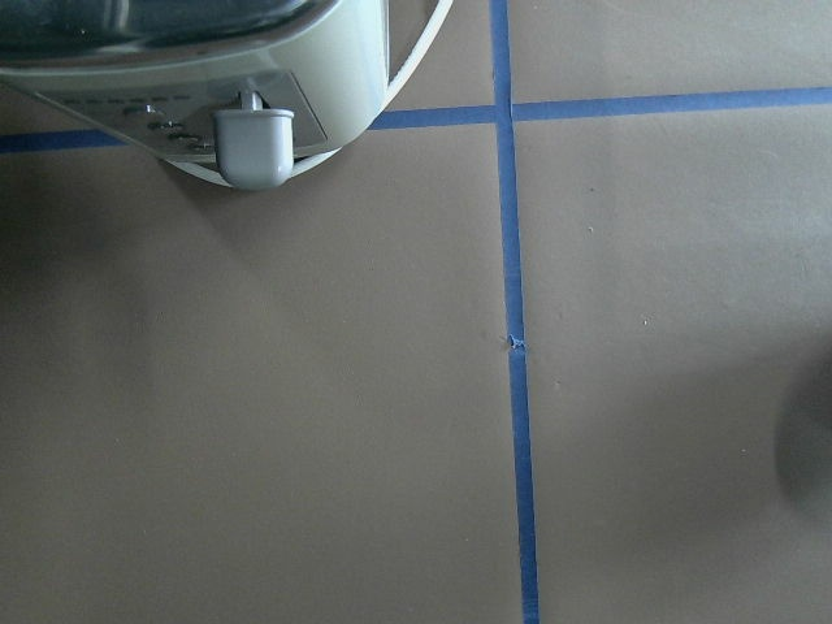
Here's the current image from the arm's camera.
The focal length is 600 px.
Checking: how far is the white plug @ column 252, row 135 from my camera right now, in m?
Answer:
0.213 m.
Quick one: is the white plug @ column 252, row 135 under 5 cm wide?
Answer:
Yes.
